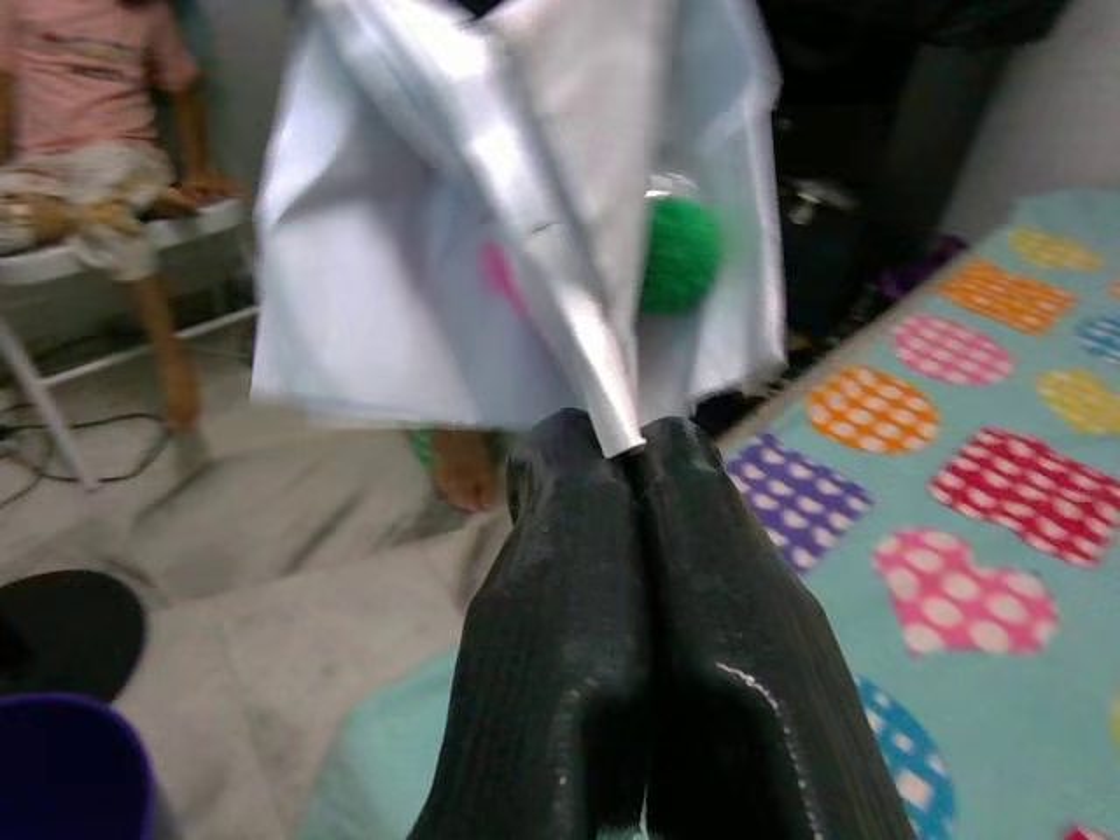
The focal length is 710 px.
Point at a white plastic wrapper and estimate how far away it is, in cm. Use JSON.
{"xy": [531, 161], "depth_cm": 9.0}
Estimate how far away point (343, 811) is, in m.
0.393
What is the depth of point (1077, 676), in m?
0.472
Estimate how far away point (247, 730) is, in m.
0.874
